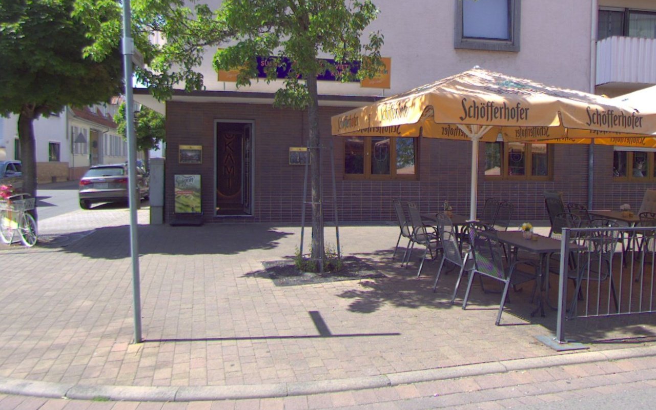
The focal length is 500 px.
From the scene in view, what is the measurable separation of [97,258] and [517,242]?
19.6 feet

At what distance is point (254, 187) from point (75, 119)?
31453 millimetres

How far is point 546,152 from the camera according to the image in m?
13.2

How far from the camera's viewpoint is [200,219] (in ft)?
38.1

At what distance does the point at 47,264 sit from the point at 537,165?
11.8 m

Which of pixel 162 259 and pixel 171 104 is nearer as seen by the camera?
pixel 162 259

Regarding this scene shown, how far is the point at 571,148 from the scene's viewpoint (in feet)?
43.1

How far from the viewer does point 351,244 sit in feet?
28.8

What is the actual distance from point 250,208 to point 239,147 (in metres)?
1.64

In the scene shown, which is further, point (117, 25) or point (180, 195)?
point (180, 195)

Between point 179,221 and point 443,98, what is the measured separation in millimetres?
8058

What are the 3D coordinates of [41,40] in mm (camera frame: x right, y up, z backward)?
(-4594, 2542, -8143)

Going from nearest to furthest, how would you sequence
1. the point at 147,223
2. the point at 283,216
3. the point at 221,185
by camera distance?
the point at 147,223 → the point at 283,216 → the point at 221,185

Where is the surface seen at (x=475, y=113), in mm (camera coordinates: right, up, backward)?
(1416, 843, -4744)

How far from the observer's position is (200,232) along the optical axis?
391 inches

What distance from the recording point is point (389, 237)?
31.3ft

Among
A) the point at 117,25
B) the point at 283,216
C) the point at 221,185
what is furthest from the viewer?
the point at 221,185

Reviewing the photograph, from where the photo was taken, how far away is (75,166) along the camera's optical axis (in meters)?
37.8

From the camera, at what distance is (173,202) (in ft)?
37.5

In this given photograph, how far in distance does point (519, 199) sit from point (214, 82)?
8.19m

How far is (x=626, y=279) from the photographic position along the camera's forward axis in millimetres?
6752

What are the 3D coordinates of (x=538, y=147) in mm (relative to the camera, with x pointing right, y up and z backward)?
(5794, 1500, -13570)

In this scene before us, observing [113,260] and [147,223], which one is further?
[147,223]
